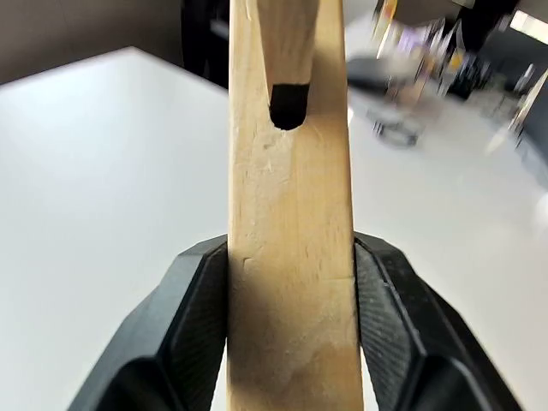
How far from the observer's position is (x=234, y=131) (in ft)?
0.29

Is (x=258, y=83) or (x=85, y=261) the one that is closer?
(x=258, y=83)

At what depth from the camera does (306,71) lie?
76 millimetres

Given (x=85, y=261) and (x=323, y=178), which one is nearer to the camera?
(x=323, y=178)

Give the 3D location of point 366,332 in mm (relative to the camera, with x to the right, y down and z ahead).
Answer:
(24, 31, 74)

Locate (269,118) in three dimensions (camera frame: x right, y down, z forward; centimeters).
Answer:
(-0.5, -3.5, 8.7)

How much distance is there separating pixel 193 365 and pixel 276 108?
7.7 cm

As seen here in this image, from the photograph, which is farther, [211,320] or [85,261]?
[85,261]

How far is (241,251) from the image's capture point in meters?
0.08

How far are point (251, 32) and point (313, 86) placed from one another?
2.9cm

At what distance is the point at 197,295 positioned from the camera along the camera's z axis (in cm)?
6.3

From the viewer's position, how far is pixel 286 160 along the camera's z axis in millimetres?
85

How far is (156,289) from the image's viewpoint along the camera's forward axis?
0.06 m

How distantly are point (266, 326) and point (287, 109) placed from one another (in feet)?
0.23

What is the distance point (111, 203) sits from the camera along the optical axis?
27.9 centimetres

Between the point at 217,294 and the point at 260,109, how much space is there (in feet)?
0.20

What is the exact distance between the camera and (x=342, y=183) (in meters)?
0.09

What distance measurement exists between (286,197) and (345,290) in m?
0.03

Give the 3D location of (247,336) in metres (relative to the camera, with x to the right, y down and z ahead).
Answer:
(-0.011, 0.034, 0.078)

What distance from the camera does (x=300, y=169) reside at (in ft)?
0.28

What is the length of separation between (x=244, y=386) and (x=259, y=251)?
40 mm
